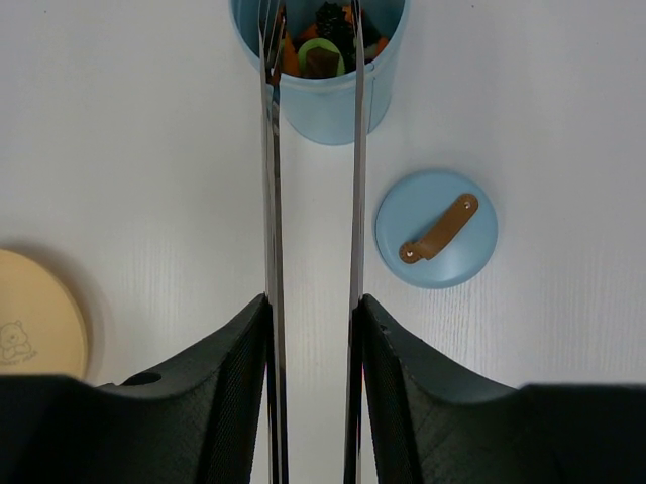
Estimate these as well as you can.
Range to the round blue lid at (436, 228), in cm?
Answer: The round blue lid at (436, 228) is at a depth of 33.6 cm.
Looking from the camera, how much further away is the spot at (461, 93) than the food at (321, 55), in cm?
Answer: Subtracting the depth of the food at (321, 55) from that of the spot at (461, 93) gives 7.8 cm.
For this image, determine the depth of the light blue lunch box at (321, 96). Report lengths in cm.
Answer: From the viewpoint of this photo, the light blue lunch box at (321, 96) is 24.1 cm away.
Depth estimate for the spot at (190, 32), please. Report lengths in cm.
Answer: The distance from the camera to the spot at (190, 32) is 38.6 cm.
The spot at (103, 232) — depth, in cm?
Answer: Looking through the camera, the spot at (103, 232) is about 39.8 cm away.
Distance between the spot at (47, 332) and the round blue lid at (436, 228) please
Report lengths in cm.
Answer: In the real scene, the spot at (47, 332) and the round blue lid at (436, 228) are separated by 39.8 cm, point to point.
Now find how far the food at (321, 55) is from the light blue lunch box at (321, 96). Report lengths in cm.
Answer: Measured in 3D, the distance from the light blue lunch box at (321, 96) to the food at (321, 55) is 6.4 cm.
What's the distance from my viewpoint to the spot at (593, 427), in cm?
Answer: The camera is separated from the spot at (593, 427) by 3.2 cm.
